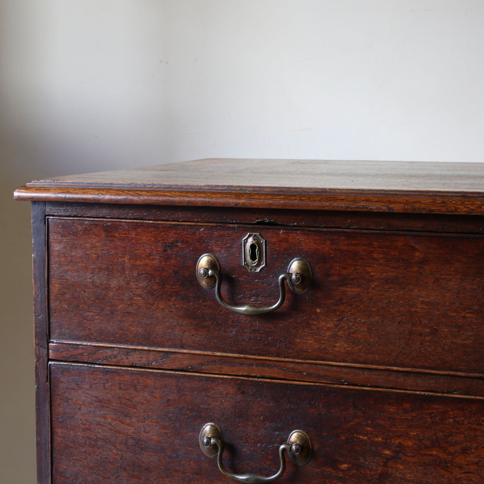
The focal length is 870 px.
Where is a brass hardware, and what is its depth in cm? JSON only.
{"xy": [291, 276], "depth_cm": 85.8}
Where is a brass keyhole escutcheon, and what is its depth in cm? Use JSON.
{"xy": [254, 252], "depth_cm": 87.0}
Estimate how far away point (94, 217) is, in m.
0.901
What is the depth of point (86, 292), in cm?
91.2
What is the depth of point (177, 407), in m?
0.907
